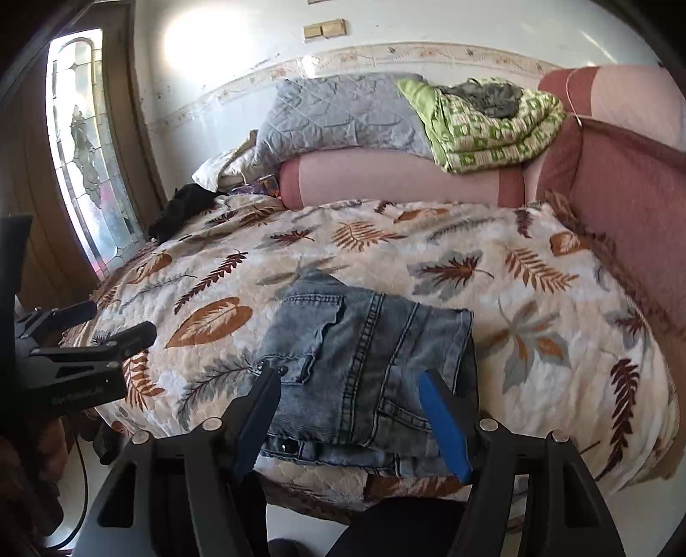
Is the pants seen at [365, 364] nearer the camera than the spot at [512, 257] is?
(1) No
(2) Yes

(2)

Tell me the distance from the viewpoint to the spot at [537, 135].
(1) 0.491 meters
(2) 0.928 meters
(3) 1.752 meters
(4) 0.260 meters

(1)

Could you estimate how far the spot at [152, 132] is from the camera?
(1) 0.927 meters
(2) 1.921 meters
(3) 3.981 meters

(1)

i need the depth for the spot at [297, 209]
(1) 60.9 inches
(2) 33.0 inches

(2)

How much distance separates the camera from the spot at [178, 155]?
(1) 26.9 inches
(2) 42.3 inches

(2)

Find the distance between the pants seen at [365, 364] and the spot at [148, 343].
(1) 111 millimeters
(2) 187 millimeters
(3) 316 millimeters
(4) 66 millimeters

(2)

